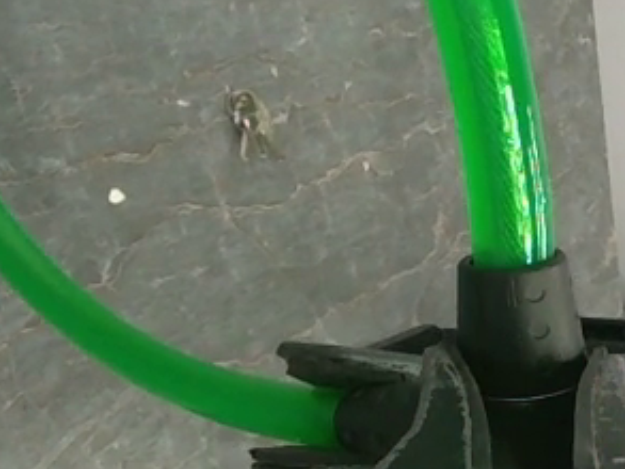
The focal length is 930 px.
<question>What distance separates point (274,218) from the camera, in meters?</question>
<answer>about 0.477 meters</answer>
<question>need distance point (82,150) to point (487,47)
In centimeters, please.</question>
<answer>about 29.9 centimeters</answer>
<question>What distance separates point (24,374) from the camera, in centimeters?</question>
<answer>about 38.3 centimeters</answer>
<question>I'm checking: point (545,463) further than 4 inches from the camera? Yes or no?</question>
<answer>yes</answer>
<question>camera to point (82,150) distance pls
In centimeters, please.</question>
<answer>about 40.5 centimeters</answer>
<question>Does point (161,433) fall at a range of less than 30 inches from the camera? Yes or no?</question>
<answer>yes</answer>
